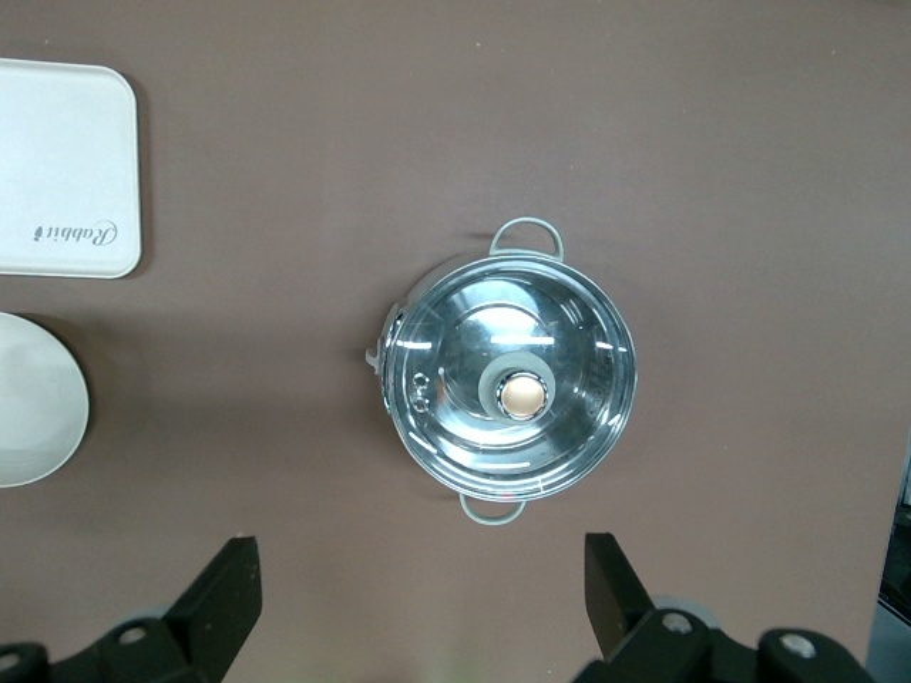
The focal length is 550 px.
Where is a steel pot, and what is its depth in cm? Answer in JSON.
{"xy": [504, 359], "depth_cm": 49.4}
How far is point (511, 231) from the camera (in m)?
0.63
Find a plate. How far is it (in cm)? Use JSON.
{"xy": [43, 383], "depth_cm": 61.7}
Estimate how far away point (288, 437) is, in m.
0.65
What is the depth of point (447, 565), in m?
0.69
